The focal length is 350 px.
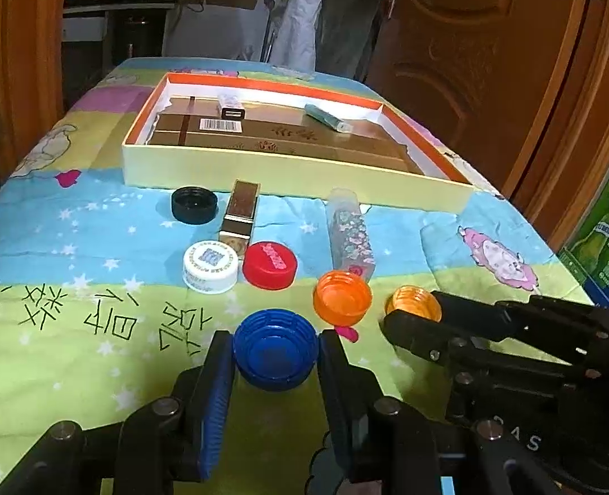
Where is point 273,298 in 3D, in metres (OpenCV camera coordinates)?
(-0.016, 0.027, 0.182)

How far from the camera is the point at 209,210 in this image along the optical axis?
0.21m

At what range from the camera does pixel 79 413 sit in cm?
10.3

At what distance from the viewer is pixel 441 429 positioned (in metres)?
0.07

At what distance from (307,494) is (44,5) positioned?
41.6cm

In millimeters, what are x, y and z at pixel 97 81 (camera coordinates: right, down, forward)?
(-1106, -913, 1471)

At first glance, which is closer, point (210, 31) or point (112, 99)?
point (112, 99)

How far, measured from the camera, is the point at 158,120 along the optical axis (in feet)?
1.01

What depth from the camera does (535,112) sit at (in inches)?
22.18

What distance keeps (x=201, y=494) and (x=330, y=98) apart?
0.45m

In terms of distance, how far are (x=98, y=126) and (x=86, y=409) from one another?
28.4 cm

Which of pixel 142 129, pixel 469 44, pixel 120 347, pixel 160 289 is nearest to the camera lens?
pixel 120 347

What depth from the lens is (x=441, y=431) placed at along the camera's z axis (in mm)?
72

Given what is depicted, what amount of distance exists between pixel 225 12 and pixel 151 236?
2.21m

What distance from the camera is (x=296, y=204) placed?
25.6 cm

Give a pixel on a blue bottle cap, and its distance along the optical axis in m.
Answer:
[274,356], 0.117 m

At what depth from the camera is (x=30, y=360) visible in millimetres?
110

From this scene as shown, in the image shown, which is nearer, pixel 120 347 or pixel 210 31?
pixel 120 347
